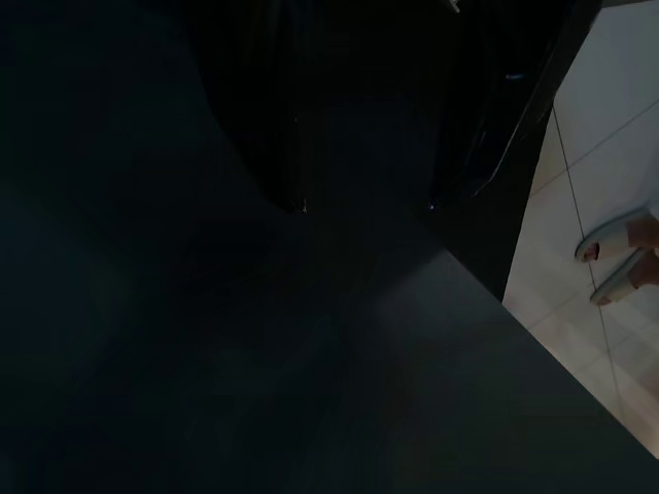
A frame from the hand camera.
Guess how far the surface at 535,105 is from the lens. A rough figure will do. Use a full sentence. The surface at 535,105 appears at a camera distance of 3 inches.
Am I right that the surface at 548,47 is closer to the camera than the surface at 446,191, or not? Yes
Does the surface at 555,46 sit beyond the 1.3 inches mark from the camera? Yes
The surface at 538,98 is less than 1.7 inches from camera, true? No
